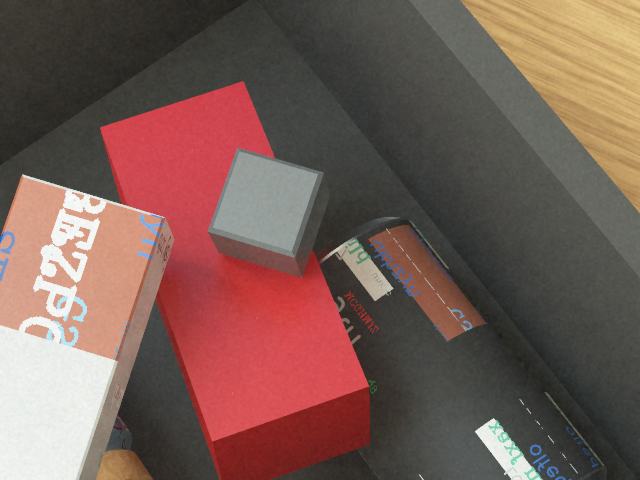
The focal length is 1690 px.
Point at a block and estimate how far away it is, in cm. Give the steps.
Location: (234, 311)
Opposite edges: (177, 103), (306, 466)
Apparent size = sqrt((306 - 177)^2 + (466 - 103)^2) = 385 px
Real size: about 12.9 cm
Distance = focal length * real size / apparent size = 1690 * 12.9 / 385 = 56.6 cm
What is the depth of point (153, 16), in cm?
66.0
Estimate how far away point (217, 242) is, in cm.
52.9
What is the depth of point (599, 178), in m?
0.488
